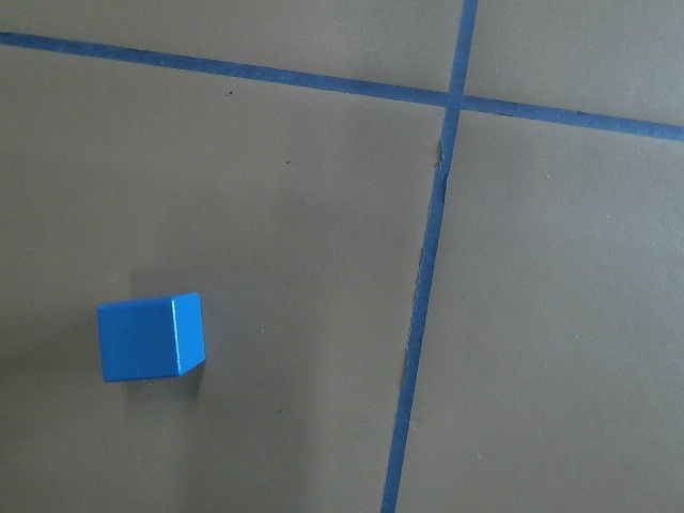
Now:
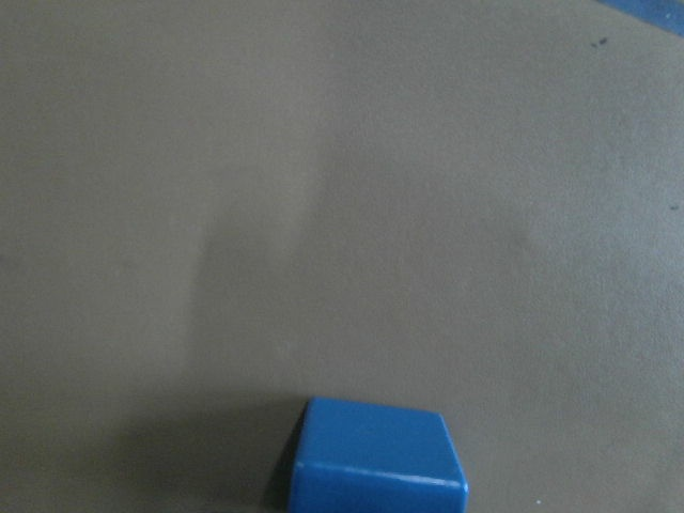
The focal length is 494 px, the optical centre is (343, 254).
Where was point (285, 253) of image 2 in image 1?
[105, 228]
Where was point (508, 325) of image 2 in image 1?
[222, 239]
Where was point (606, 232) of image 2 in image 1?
[257, 182]
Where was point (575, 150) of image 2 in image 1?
[232, 146]
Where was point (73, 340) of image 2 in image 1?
[8, 298]
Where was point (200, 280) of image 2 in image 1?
[66, 252]
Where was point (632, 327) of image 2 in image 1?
[283, 226]
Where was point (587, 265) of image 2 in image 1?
[253, 200]
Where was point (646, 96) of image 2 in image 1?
[258, 113]
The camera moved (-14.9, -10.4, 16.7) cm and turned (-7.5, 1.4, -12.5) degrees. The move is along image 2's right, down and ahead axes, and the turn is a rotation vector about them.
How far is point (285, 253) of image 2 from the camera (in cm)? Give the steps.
Same point in image 1: (105, 228)
Lens distortion: small
Corrected for the turn = (105, 228) rotated by (7.5, -1.4, 12.5) degrees = (103, 108)
Disparity in x = 103 - 285 = -182 px
Pixels from centre = 103 - 343 = -240 px
Depth = (focal length × move right - pixels from centre × move ahead) / disparity = (494 × (-14.9) - (-240) × 16.7) / (-182) = (-7360.6 - (-4008)) / (-182) = -3352.6 / (-182) = 18.4 cm
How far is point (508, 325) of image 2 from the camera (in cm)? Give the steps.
Same point in image 1: (222, 239)
Lens distortion: small
Corrected for the turn = (222, 239) rotated by (7.5, -1.4, 12.5) degrees = (221, 146)
Disparity in x = 221 - 508 = -287 px
Pixels from centre = 221 - 343 = -122 px
Depth = (focal length × move right - pixels from centre × move ahead) / disparity = (494 × (-14.9) - (-122) × 16.7) / (-287) = (-7360.6 - (-2037.4)) / (-287) = -5323.2 / (-287) = 18.5 cm
